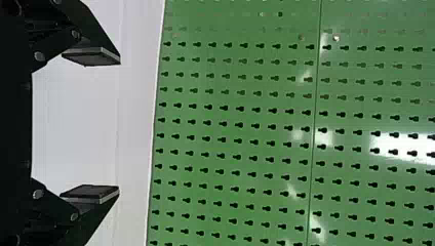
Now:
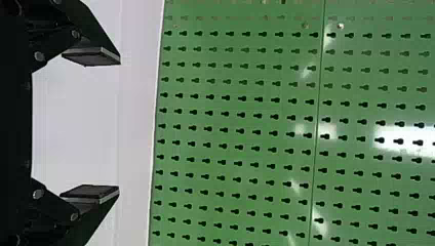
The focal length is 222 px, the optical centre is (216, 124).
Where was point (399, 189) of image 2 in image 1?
[395, 199]
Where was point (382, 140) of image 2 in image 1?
[377, 151]
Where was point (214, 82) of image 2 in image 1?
[213, 92]
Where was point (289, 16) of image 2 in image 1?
[286, 29]
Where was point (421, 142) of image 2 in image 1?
[415, 153]
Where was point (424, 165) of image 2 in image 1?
[418, 175]
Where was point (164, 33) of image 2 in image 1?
[163, 43]
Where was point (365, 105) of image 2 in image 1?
[361, 116]
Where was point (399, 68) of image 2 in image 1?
[393, 80]
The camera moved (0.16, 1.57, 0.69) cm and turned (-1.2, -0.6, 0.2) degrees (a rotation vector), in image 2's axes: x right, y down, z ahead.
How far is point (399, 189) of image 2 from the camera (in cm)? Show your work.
Same point in image 1: (395, 199)
Lens distortion: small
Corrected for the turn = (395, 199) rotated by (1.2, 0.6, -0.2) degrees = (398, 194)
Disparity in y = 194 - 189 = 5 px, too small to triangulate
Estimated depth ≈ 61.8 cm
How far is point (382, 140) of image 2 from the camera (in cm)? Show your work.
Same point in image 1: (377, 151)
Lens distortion: small
Corrected for the turn = (377, 151) rotated by (1.2, 0.6, -0.2) degrees = (380, 146)
Disparity in y = 146 - 140 = 6 px, too small to triangulate
Estimated depth ≈ 63.0 cm
